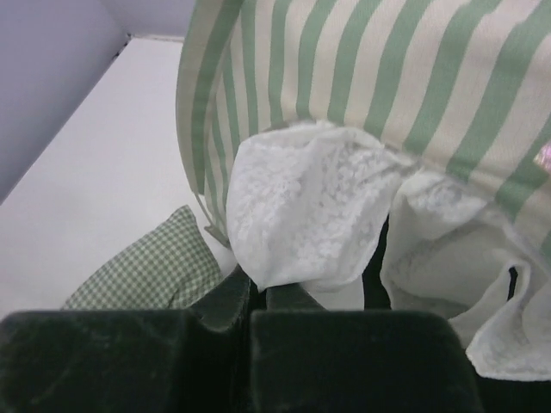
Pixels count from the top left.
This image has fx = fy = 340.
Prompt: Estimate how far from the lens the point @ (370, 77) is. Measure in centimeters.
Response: 11.8 cm

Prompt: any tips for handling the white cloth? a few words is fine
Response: pinch a fold and lift gently

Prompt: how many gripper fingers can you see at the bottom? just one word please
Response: two

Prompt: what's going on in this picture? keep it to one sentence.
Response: a dark two-fingered gripper is up close to a bunched white cloth, with green and white striped fabric above it and a green checked fabric item on a pale surface to the left.

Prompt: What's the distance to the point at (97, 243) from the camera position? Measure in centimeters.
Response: 46.6 cm

